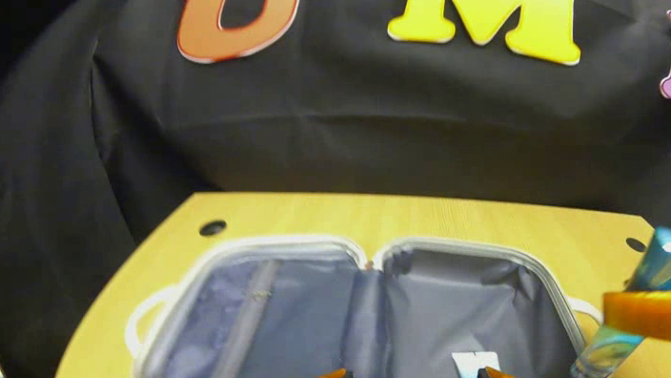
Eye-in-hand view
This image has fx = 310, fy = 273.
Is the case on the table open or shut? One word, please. Open
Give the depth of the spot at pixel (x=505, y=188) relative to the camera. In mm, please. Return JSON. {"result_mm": 528}
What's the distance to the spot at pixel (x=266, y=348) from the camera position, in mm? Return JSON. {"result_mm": 246}
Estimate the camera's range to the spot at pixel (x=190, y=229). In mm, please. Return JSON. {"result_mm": 525}
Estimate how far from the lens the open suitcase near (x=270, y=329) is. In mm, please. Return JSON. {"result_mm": 269}
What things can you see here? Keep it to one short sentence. I can see a wooden table, a case with a gray lining, a blue item at the right, orange gripper parts, and colorful letters on a black cloth.
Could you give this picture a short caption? A gray-lined case rests on a wooden table in front of a black backdrop.
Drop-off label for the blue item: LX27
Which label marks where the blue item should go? Label LX27
